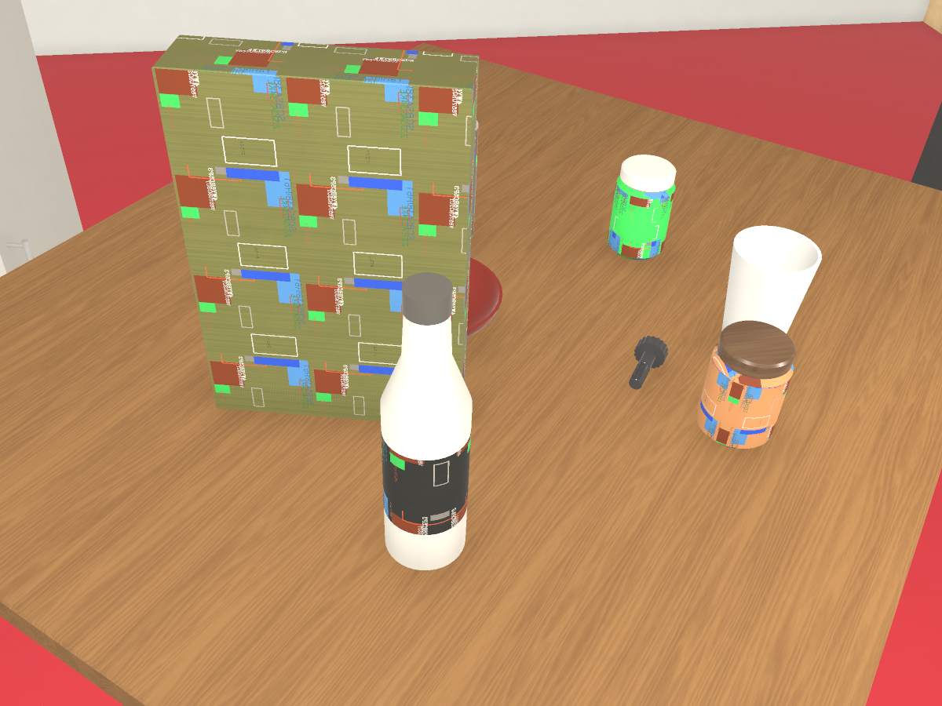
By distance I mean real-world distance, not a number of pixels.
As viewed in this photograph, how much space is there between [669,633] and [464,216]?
0.321m

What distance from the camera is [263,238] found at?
26.72 inches

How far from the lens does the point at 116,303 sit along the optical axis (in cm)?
90.1

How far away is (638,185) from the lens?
932 millimetres

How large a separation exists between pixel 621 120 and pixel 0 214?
0.981 m

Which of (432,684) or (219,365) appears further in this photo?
(219,365)

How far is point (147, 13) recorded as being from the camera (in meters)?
3.306

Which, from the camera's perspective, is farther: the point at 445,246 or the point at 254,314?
the point at 254,314

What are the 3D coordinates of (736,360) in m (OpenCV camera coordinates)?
(0.206, 0.006, 0.726)

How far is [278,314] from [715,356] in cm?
34.9

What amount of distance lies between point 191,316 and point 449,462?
0.392 meters

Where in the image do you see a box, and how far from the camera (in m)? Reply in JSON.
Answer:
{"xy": [316, 209], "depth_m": 0.659}

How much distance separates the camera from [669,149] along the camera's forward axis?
3.884 ft

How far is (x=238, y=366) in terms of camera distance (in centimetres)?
76.2

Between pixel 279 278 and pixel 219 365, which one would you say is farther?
pixel 219 365

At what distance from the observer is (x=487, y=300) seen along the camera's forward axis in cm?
89.7

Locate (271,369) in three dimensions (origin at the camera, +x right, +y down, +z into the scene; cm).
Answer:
(-16.2, 1.3, 76.1)

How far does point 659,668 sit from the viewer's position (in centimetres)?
62.1
